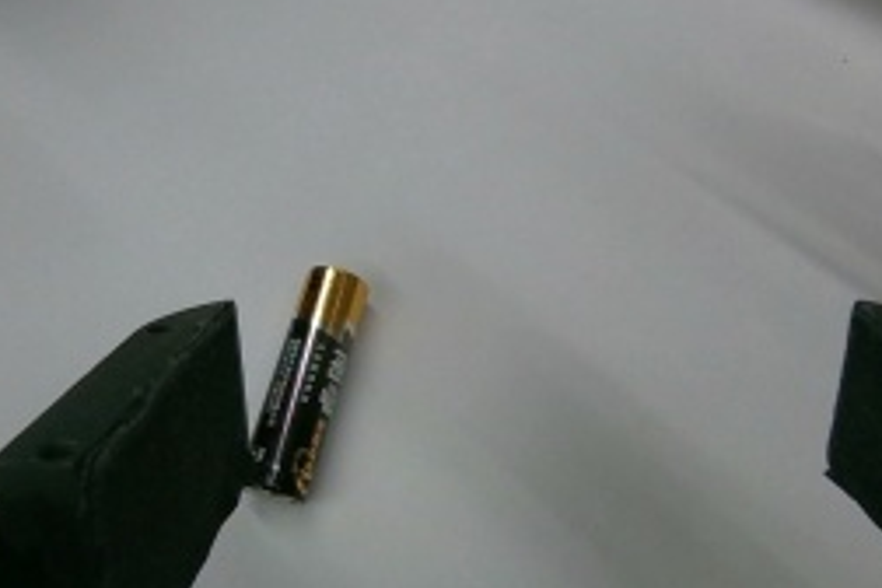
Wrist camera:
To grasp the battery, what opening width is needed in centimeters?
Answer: Best guess: 1.3 cm.
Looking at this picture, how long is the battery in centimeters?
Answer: Approximately 4.8 cm.
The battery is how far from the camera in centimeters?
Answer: Somewhere near 15.9 cm.
